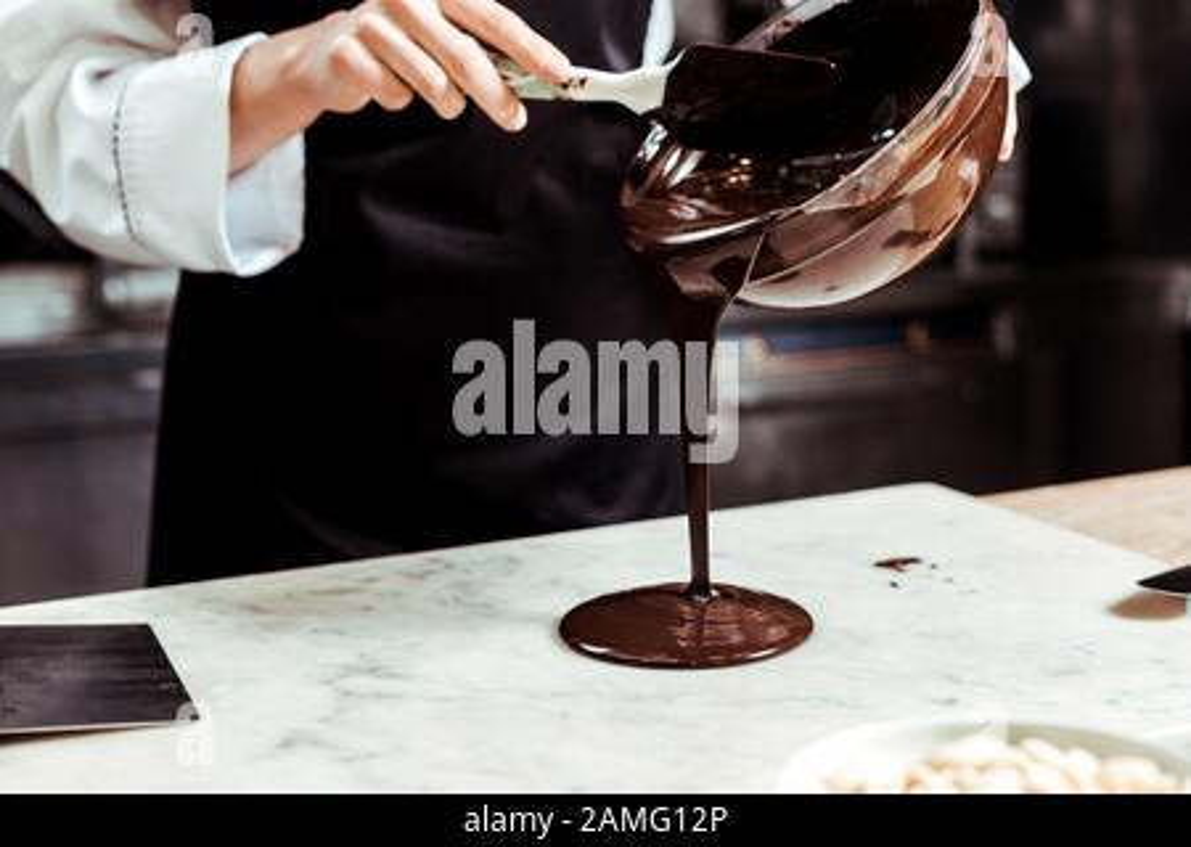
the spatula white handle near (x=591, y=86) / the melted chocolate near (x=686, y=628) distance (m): 0.3
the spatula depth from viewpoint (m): 1.4
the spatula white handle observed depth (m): 1.4
